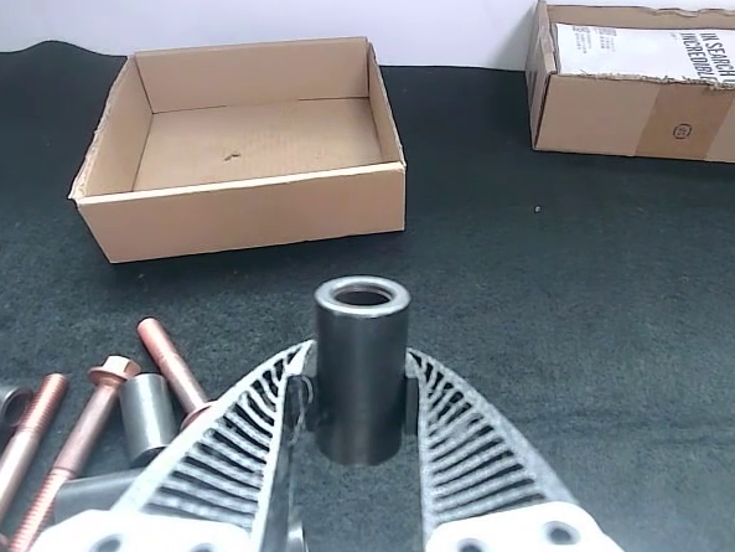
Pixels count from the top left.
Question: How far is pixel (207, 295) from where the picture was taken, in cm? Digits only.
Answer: 28.4

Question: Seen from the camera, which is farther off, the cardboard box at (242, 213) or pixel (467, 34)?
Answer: pixel (467, 34)

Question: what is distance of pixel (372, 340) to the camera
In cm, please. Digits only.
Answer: 10.9

